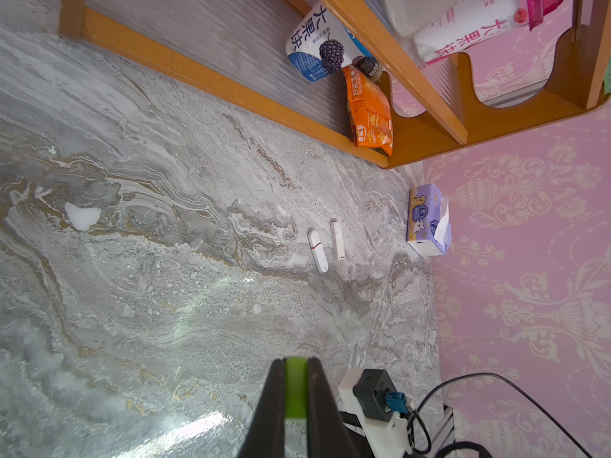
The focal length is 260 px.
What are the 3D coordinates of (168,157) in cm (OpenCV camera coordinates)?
(-12.7, -6.2, 23.2)

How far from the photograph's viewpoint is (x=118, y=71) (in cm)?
20.8

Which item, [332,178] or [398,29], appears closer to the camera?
[398,29]

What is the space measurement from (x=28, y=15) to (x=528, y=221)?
86.6cm

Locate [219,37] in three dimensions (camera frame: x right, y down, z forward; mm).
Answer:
(-96, -201, 281)

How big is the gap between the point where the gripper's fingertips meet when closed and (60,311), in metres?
0.18

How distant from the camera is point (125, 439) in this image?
19.0cm

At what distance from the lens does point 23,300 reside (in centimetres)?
15.8

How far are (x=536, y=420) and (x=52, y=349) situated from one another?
2.859 feet

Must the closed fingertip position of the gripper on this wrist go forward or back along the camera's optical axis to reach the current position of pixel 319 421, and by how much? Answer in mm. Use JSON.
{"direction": "back", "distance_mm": 30}

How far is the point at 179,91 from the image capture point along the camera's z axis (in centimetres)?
24.5

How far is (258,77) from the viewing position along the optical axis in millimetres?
317

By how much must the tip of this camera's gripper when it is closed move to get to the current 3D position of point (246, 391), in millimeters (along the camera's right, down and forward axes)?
(-59, 109, 172)

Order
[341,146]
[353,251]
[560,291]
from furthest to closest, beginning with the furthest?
[560,291] > [353,251] > [341,146]

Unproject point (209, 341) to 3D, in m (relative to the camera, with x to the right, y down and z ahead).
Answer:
(-0.092, 0.101, 0.244)

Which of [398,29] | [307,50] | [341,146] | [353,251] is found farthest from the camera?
[353,251]

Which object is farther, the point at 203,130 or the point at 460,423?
the point at 460,423

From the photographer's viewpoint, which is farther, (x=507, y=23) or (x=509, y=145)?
(x=509, y=145)

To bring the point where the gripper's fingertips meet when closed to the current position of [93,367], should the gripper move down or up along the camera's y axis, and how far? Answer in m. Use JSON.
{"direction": "down", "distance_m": 0.044}

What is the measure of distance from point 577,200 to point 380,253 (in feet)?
1.51

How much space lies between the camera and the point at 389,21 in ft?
0.77

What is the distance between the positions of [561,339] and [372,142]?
23.19 inches

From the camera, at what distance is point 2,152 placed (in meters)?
0.16

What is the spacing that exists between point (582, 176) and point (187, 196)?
78.8cm

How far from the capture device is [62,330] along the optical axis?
0.558ft

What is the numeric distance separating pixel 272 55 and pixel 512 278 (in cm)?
70.5

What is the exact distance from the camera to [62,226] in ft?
0.57
